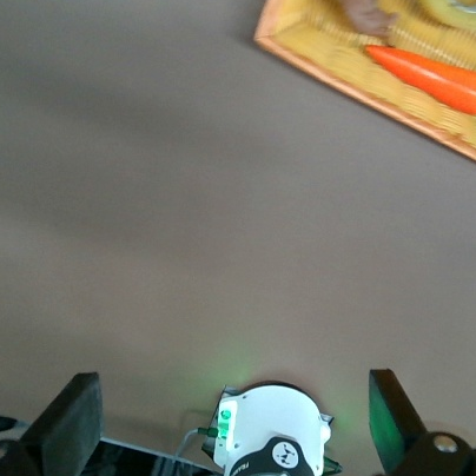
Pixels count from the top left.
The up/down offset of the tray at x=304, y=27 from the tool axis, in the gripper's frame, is 21.0 cm up.
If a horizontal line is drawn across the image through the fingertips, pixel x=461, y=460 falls below it.
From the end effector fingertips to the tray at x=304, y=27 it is 38.8 cm.
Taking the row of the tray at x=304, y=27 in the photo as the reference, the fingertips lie below it.
